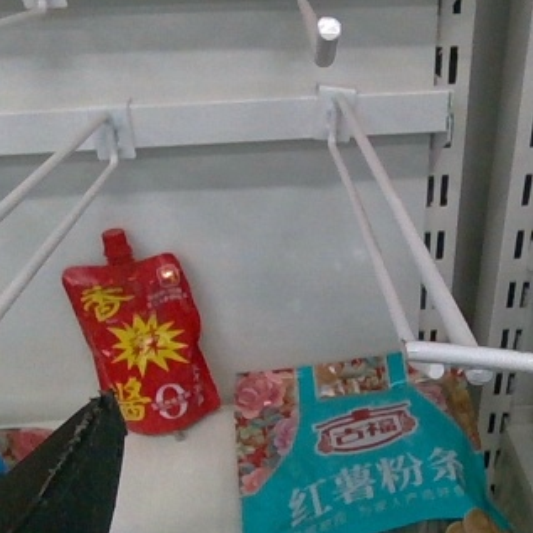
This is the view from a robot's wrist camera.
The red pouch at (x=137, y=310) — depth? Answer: 53.0 centimeters
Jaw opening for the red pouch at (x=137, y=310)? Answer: 9.1 centimeters
